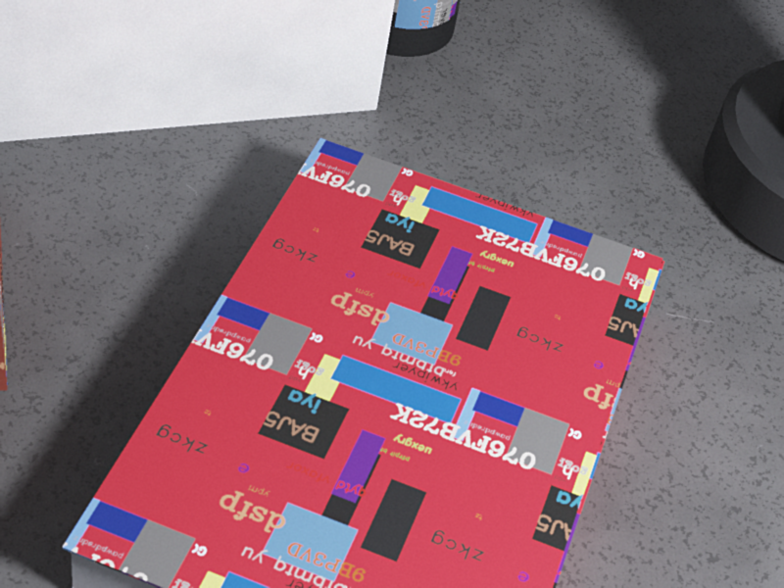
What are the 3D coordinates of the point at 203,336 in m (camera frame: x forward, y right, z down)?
(0.472, -0.061, 0.014)

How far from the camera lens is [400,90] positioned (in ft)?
2.01

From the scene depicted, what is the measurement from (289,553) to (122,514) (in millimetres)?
50

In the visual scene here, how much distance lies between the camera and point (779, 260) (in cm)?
57.6

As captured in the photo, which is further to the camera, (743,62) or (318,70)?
(743,62)

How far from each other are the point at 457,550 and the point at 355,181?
0.16 meters

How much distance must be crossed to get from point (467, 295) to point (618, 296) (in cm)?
5.4

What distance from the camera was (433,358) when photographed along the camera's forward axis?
1.573 ft

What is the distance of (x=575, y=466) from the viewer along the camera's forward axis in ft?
1.50

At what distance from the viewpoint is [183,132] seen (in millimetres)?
578

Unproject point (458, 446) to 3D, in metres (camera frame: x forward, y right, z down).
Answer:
(0.457, 0.021, 0.047)

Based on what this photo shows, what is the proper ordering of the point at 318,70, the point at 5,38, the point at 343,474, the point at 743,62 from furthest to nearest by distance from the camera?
the point at 743,62
the point at 318,70
the point at 5,38
the point at 343,474

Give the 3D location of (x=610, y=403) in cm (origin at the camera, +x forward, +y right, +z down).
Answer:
(47.7, 7.1, 3.5)

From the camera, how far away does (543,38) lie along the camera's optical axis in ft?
2.14

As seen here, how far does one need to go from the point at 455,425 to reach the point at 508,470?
0.02m

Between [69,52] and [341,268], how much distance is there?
134 millimetres

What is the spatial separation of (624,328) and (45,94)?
0.23 metres

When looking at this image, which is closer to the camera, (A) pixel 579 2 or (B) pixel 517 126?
(B) pixel 517 126

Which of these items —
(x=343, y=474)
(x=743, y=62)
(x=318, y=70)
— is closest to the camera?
(x=343, y=474)

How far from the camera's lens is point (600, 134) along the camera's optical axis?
0.61 meters

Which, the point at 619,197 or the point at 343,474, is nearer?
the point at 343,474

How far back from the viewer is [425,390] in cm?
47.0

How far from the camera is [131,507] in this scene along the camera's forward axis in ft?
1.40
